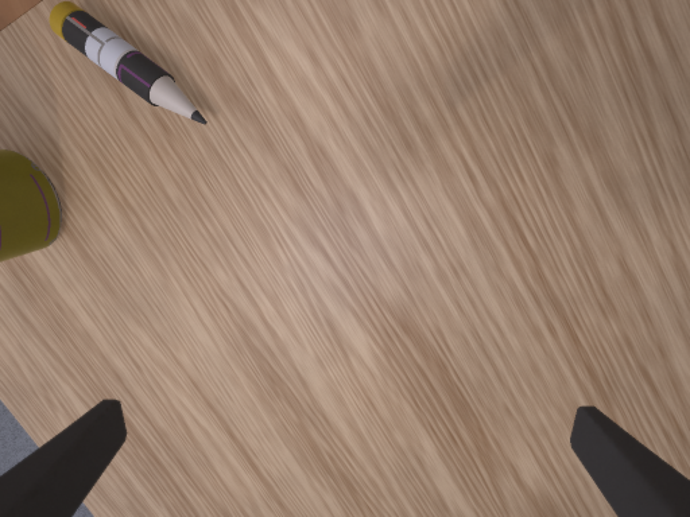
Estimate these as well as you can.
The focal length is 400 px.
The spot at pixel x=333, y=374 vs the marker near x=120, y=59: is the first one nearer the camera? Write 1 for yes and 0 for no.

0

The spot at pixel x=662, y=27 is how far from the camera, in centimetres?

roughly 15 centimetres

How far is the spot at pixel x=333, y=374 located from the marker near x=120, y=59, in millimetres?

roughly 202 millimetres

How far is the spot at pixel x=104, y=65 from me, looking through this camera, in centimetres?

roughly 20 centimetres

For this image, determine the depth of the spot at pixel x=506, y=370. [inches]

roughly 8 inches

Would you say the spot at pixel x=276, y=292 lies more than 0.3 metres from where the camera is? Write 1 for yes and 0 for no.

0

